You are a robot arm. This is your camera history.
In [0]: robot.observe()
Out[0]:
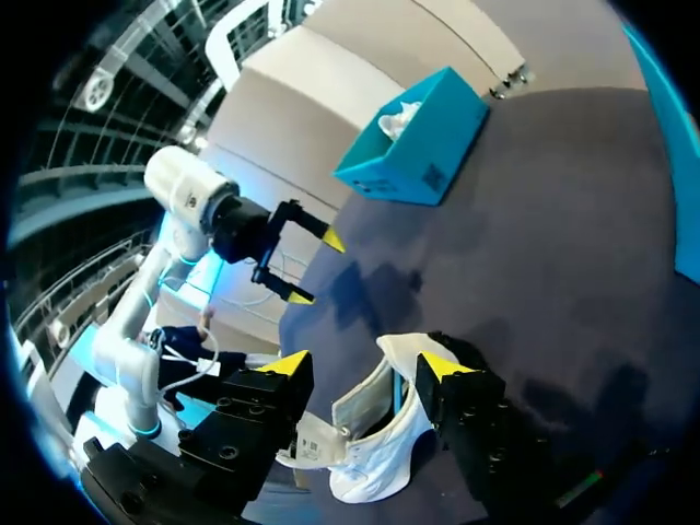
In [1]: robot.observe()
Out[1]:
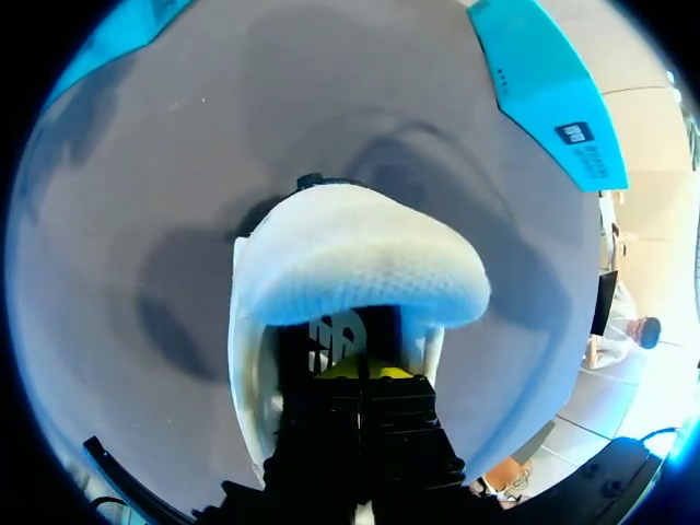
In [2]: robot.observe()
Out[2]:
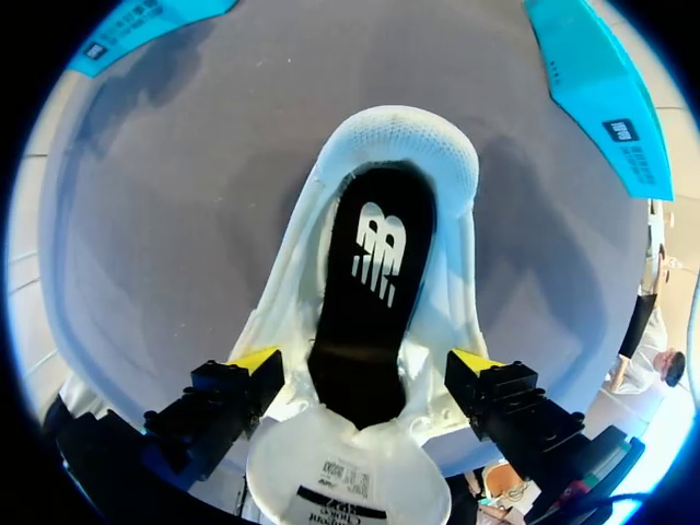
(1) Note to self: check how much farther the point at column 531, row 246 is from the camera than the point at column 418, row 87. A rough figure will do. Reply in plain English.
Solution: Measured from the camera, the point at column 531, row 246 sits behind the point at column 418, row 87 by 5cm.
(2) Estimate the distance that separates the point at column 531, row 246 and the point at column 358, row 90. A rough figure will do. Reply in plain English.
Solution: The point at column 358, row 90 lies at a distance from the point at column 531, row 246 of about 22cm.
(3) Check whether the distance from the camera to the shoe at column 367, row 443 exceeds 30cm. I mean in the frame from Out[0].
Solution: no
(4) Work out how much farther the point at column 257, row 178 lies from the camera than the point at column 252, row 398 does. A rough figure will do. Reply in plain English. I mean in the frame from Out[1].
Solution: Along the optical axis, the point at column 257, row 178 is offset behind the point at column 252, row 398 by 7cm.
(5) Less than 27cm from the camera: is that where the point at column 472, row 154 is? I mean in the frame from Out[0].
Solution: no
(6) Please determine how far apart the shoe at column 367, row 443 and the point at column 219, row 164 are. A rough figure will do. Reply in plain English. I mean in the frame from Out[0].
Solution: The segment joining the shoe at column 367, row 443 and the point at column 219, row 164 has a length of 210cm.
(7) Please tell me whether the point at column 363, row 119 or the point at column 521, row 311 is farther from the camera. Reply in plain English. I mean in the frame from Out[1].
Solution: For the point at column 363, row 119 versus the point at column 521, row 311, the deeper object is the point at column 521, row 311.
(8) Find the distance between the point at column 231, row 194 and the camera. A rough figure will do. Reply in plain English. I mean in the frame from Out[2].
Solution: The range from the camera to the point at column 231, row 194 is 15cm.
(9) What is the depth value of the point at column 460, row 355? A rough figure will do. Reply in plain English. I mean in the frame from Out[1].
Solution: The range from the camera to the point at column 460, row 355 is 20cm.
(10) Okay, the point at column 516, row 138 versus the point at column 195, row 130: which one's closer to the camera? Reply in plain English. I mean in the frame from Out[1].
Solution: Weighing the point at column 516, row 138 against the point at column 195, row 130 for camera distance, the nearer is the point at column 195, row 130.
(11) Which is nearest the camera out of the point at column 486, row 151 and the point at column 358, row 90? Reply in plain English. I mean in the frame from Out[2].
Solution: Looking at the point at column 486, row 151 and the point at column 358, row 90, the camera sits closer to the point at column 358, row 90.
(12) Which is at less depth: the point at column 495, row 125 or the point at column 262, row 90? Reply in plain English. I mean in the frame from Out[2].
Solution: Comparing how far the point at column 495, row 125 and the point at column 262, row 90 are from the camera, the nearer is the point at column 262, row 90.
